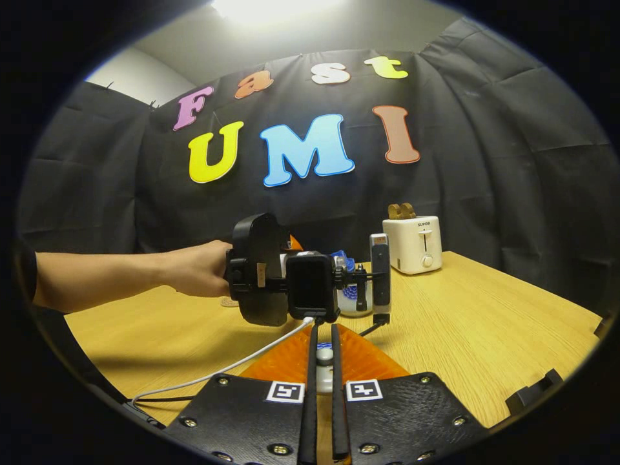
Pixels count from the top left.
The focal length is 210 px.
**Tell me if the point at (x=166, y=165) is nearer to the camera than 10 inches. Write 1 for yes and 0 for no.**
0

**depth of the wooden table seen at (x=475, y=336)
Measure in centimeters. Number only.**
17.3

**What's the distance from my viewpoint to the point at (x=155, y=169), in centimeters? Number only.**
80.8

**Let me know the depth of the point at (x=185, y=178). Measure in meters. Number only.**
0.797

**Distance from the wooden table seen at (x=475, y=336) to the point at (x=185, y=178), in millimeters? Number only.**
1101

